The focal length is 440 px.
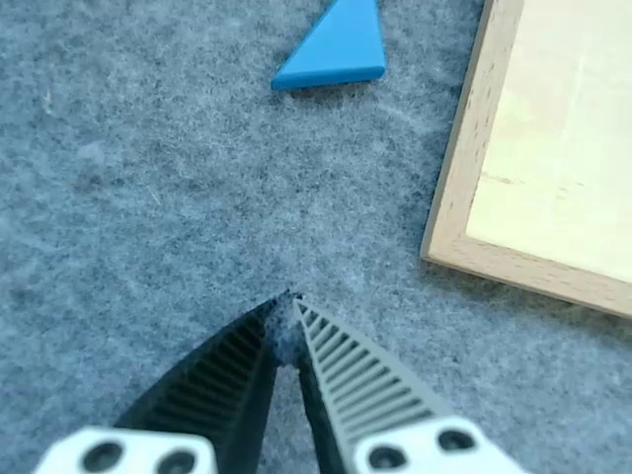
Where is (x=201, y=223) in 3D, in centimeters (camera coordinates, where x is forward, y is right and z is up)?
(13.1, -3.4, 0.5)

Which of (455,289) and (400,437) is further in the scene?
(455,289)

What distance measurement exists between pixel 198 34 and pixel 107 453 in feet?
0.379

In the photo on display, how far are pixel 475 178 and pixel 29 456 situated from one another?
0.146 m

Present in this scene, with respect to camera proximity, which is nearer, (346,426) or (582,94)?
(346,426)

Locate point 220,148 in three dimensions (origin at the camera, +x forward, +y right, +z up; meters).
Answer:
(0.133, -0.029, 0.027)

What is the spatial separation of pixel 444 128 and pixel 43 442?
146 millimetres

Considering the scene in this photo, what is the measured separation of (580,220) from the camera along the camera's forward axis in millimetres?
137

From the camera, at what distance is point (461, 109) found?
0.133 m

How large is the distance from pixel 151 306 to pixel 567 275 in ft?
0.391

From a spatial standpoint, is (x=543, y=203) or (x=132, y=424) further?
(x=543, y=203)

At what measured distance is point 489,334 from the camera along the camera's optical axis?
0.440ft

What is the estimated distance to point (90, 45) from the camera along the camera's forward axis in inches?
5.22

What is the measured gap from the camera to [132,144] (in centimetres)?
13.1

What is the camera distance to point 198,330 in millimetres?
128

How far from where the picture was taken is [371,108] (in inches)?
5.41

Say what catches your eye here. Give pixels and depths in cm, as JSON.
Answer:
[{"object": "blue triangle", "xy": [338, 50], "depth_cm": 12.9}]

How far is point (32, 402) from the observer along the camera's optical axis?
0.403ft
